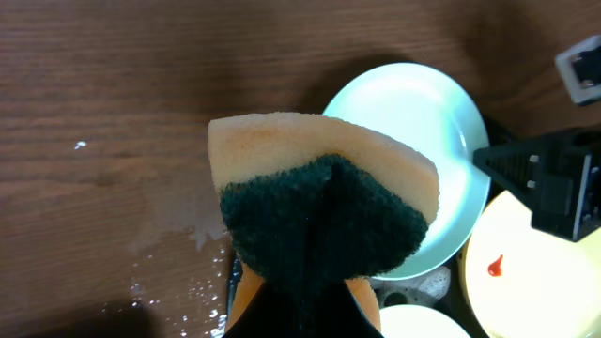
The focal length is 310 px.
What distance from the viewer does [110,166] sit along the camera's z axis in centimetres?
24.1

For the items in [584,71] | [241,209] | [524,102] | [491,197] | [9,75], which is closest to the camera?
[241,209]

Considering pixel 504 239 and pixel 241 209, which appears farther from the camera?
pixel 504 239

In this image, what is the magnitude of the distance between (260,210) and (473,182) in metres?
0.28

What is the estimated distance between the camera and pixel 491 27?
34.1 centimetres

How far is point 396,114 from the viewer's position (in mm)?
280

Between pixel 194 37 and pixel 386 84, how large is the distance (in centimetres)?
17.4

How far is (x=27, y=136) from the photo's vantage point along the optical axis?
0.23m

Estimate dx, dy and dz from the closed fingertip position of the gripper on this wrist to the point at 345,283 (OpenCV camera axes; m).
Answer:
(0.012, -0.005, -0.019)

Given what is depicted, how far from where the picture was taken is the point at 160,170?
0.25 meters

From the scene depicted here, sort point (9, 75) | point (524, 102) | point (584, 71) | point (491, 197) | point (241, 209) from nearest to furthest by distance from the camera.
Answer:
point (241, 209) → point (584, 71) → point (9, 75) → point (491, 197) → point (524, 102)

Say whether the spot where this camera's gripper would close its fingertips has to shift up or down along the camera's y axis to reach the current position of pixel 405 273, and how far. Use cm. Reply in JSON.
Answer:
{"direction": "down", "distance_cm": 5.7}

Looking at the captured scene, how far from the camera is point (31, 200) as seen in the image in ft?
0.74

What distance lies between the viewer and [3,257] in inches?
8.64

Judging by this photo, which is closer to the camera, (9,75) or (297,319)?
(297,319)

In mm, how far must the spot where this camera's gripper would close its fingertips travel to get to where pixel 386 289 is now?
215

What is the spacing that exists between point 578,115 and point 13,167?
0.57 m

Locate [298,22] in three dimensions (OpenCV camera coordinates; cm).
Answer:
(-0.4, -14.0, 28.7)

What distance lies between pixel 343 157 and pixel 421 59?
29.0 centimetres

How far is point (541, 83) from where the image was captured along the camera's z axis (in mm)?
351

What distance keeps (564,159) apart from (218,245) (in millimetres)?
263

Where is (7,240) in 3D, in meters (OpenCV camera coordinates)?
(-0.215, 0.052, 0.221)

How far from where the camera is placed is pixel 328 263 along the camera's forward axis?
7.0 cm

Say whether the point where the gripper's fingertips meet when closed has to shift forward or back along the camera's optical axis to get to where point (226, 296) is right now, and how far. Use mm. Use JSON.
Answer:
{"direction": "forward", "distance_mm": 158}

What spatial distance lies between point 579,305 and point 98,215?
0.48m

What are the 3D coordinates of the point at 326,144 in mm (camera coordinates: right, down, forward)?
(6, -6, 74)
